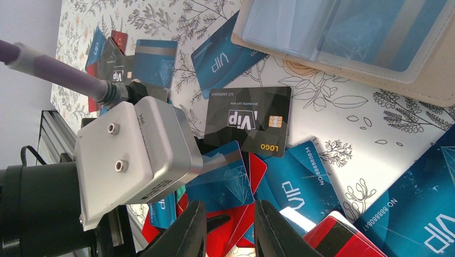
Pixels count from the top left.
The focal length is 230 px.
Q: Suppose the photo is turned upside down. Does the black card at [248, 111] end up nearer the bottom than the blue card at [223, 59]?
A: no
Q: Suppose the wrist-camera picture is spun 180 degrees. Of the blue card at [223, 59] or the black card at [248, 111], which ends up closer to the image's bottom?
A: the blue card
